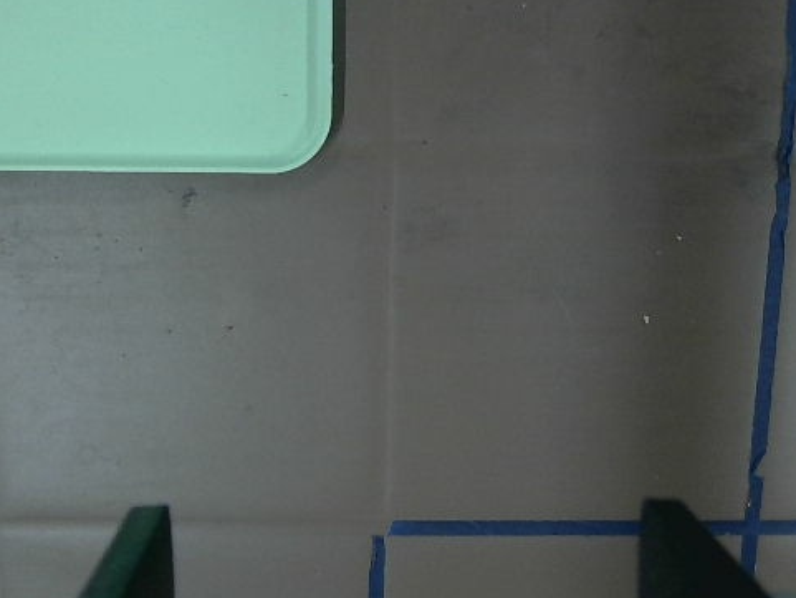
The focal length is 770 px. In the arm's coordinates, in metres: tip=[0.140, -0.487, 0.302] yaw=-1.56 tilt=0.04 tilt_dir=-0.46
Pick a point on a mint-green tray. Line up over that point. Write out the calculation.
Mint-green tray: at (30, 7)
Where the gripper would land: (361, 305)
Error right in the image ≈ -0.183 m
Error up in the image ≈ 0.177 m
Image right, in the arm's axes = (cos(yaw), sin(yaw)) = (cos(-1.56), sin(-1.56)) = (0.011, -1.000)
Image up, in the arm's axes = (-sin(yaw), cos(yaw)) = (1.000, 0.011)
Move = error right × image right + error up × image up = -0.183 × (0.011, -1.000) + 0.177 × (1.000, 0.011) = (0.175, 0.185) m
Target = tip + move = (0.140, -0.487) + (0.175, 0.185) = (0.315, -0.302) m
Length of the move = √(0.175² + 0.185²) = 0.255 m
Lined up before moving (within 0.02 m)? 0.255 ≥ 0.02, so no
